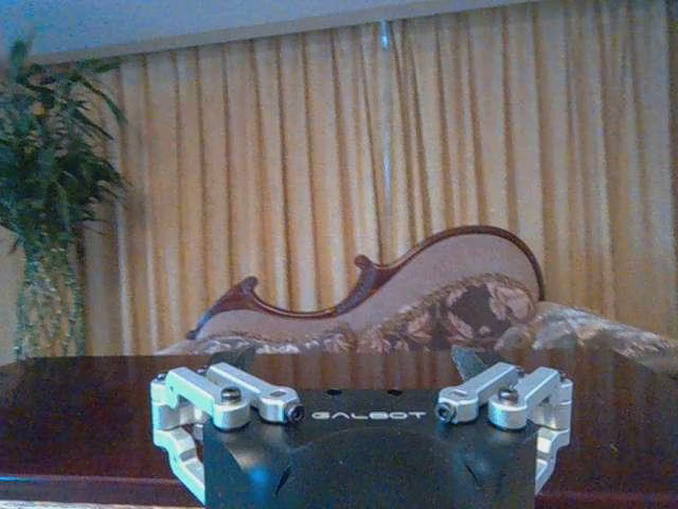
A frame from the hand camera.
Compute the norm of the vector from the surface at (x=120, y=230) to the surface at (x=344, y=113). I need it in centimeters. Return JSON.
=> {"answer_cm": 164.1}
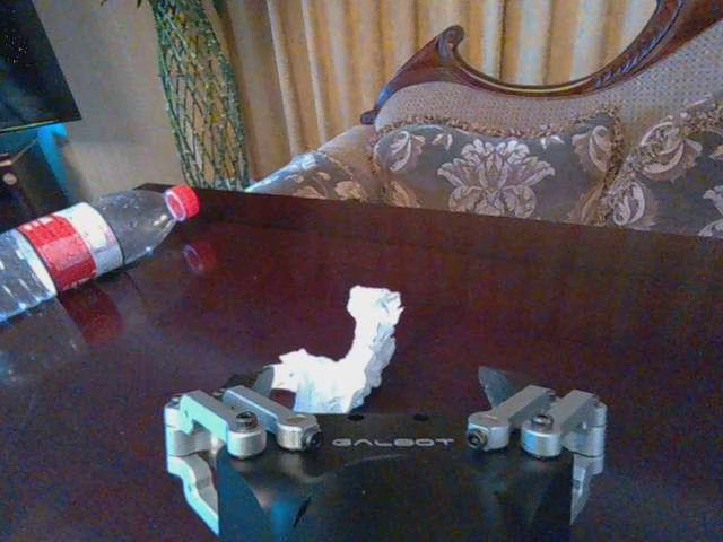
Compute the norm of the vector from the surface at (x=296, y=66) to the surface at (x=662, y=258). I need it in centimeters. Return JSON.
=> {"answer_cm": 226.4}
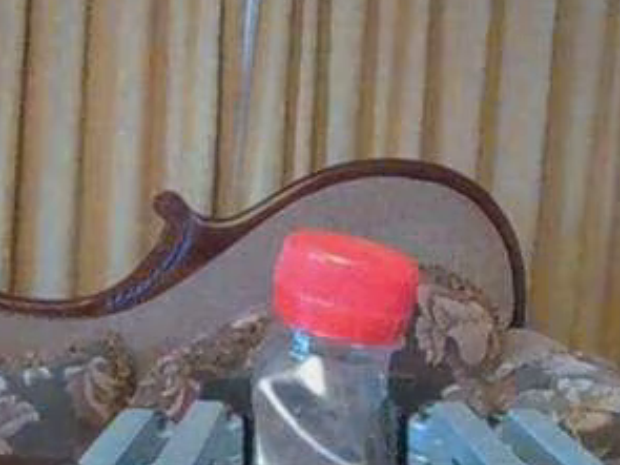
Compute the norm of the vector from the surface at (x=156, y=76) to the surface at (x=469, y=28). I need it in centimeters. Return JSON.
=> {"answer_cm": 91.8}
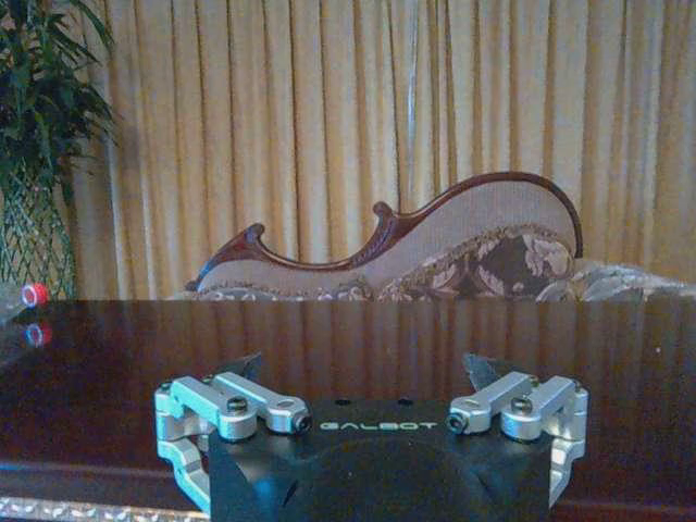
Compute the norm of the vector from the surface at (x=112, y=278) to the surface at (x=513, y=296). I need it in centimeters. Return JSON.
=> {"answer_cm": 230.2}
